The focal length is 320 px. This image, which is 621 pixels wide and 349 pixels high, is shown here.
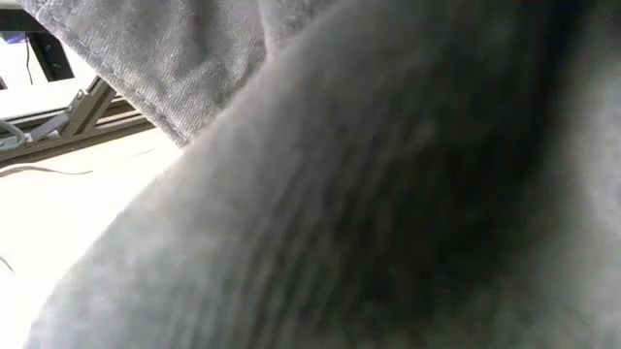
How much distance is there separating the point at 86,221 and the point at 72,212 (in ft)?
0.066

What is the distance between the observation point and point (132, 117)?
1.325 ft

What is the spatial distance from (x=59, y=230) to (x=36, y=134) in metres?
0.130

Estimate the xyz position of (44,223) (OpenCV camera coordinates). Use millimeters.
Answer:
(-254, 43, 294)

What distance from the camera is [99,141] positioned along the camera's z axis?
37.9 centimetres

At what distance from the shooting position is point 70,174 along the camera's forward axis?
342 mm

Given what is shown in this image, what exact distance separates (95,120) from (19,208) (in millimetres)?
122

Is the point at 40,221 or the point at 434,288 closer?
the point at 434,288

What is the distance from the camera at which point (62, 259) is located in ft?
0.890

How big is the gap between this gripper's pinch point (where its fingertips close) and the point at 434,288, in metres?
0.059

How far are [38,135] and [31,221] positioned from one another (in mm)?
108

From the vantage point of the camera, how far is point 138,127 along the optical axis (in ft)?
1.330

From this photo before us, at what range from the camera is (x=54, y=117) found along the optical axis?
0.353 m

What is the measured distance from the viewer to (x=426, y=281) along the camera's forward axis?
5.1 centimetres

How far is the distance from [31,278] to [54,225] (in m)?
0.056

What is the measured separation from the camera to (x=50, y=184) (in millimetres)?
327

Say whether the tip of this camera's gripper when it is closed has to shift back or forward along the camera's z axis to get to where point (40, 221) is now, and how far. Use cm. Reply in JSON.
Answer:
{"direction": "forward", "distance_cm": 18.5}

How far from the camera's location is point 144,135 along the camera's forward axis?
40.5cm

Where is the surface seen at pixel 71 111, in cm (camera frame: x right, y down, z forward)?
(-27.6, -7.6, 35.5)

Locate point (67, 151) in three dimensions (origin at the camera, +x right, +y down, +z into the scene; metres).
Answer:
(-0.284, -0.030, 0.360)

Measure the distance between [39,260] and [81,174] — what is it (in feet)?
0.355
